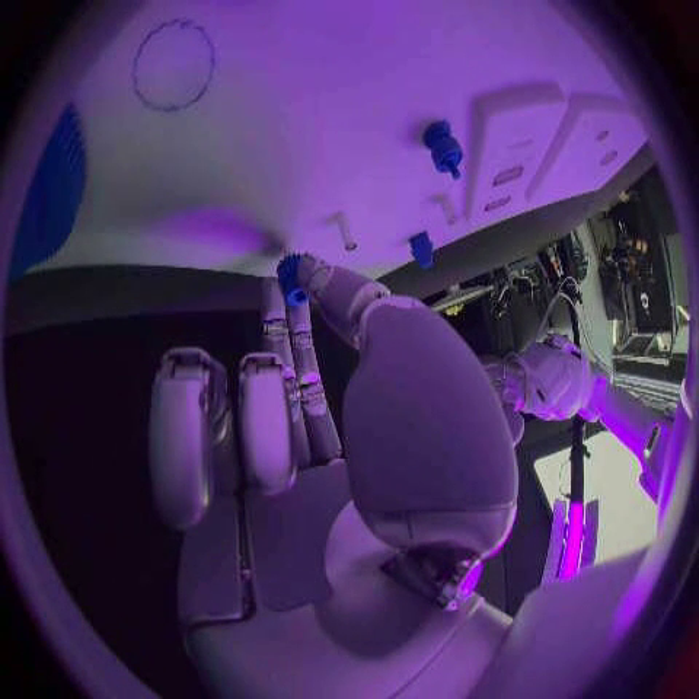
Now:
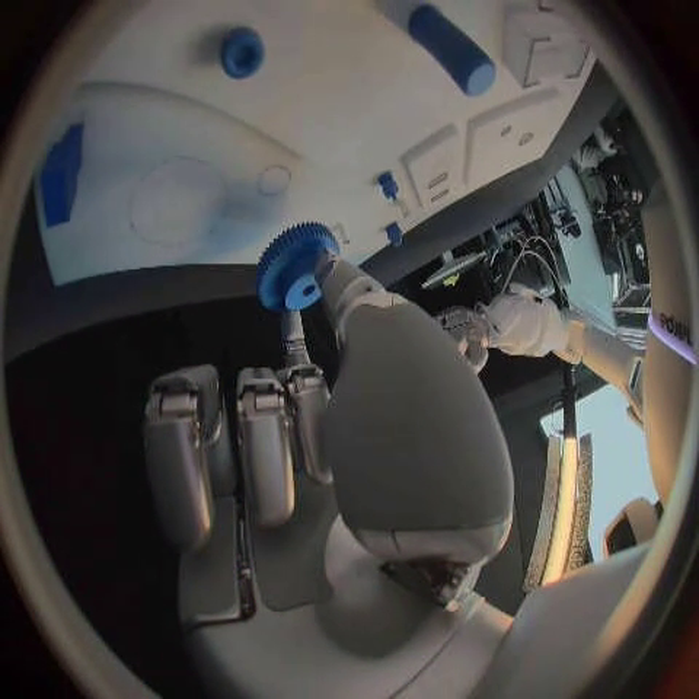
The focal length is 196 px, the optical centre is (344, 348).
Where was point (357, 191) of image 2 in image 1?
[383, 145]
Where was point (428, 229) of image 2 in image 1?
[458, 252]
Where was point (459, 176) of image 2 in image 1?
[527, 182]
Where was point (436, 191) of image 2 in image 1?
[497, 194]
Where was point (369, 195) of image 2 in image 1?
[402, 164]
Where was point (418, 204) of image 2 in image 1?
[464, 211]
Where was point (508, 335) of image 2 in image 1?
[546, 405]
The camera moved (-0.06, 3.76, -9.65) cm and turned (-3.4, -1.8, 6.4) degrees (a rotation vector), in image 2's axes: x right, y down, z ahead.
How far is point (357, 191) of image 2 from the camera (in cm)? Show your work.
Same point in image 1: (383, 145)
Lens distortion: too large to triangulate
Depth: about 16.3 cm
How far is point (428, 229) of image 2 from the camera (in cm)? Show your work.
Same point in image 1: (458, 252)
Lens distortion: too large to triangulate
Depth: about 33.5 cm
